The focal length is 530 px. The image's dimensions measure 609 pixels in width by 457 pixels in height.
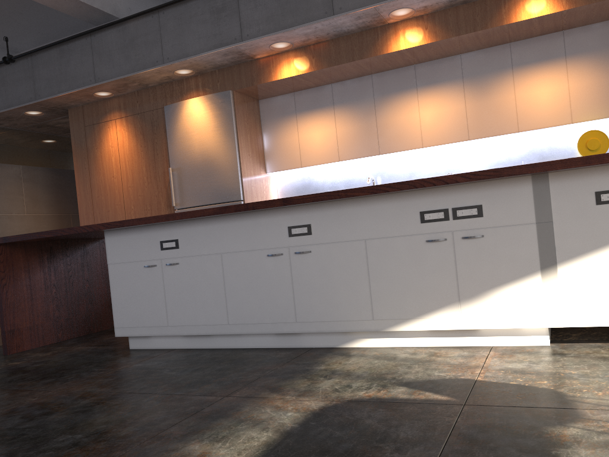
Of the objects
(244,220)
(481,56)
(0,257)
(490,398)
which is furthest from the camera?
(481,56)

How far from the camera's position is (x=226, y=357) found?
11.0 ft

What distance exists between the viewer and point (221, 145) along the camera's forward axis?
19.5 ft

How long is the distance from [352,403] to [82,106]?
20.3 feet

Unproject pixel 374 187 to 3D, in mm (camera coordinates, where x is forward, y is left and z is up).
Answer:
(2977, -268, 295)

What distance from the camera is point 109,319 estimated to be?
5.28 metres

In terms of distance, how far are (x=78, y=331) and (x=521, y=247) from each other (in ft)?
13.3

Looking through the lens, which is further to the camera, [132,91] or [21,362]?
[132,91]

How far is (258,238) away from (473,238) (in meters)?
1.37

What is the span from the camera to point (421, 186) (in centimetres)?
287

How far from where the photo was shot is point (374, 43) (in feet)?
17.2

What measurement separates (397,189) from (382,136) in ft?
9.94

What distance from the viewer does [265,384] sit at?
261 centimetres

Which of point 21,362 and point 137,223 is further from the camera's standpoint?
point 21,362

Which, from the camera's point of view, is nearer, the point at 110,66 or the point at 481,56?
the point at 481,56

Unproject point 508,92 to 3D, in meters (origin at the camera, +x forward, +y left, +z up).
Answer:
(5.27, -1.82, 1.48)

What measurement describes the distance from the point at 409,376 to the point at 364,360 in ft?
1.45

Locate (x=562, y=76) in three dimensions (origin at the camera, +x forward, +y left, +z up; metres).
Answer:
(5.07, -2.27, 1.57)

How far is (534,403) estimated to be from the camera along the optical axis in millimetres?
1975

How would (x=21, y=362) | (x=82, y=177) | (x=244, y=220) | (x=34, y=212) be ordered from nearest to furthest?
(x=244, y=220), (x=21, y=362), (x=82, y=177), (x=34, y=212)

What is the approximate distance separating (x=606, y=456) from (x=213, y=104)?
538 cm

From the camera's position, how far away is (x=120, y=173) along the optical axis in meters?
6.64

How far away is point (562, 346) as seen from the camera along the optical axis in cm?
278
